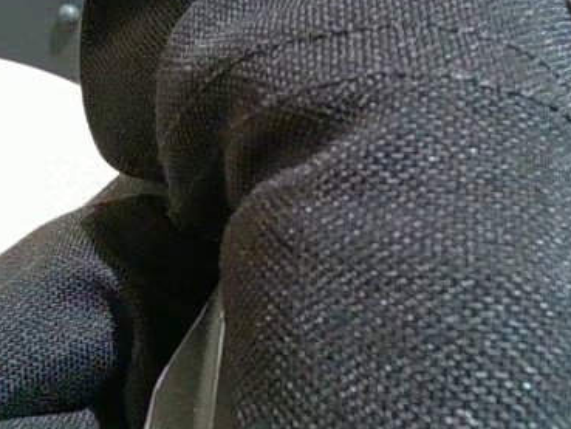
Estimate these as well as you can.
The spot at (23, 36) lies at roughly 28.6 cm from the camera.
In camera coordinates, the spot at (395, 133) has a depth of 6.1 cm.
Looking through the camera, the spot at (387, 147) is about 6.1 cm away.
